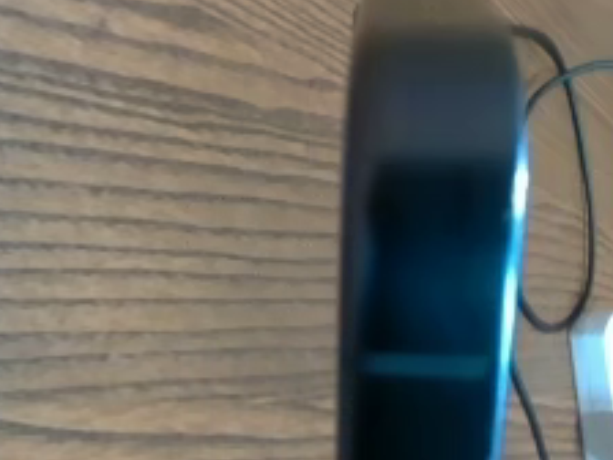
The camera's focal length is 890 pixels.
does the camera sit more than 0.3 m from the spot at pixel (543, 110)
Yes
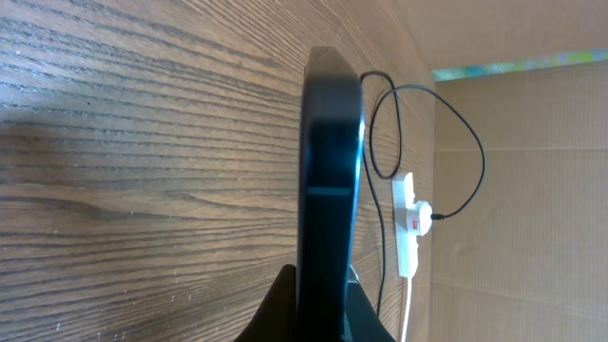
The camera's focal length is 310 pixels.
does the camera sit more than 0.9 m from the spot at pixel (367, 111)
No
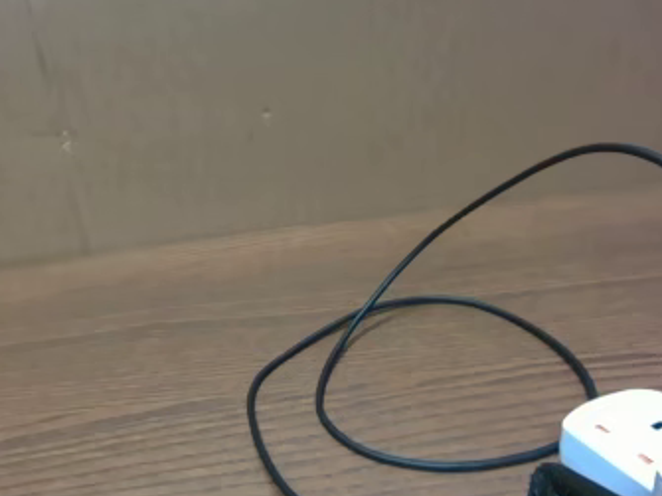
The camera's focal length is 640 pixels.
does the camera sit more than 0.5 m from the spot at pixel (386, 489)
No
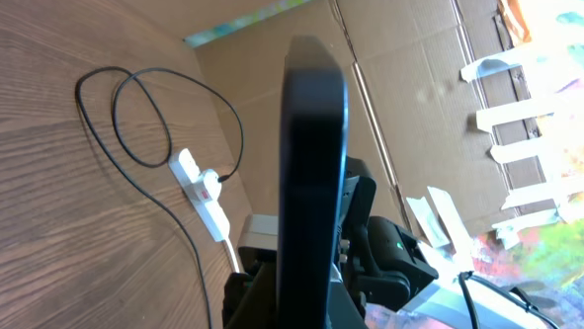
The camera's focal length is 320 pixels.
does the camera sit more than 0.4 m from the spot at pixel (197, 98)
Yes
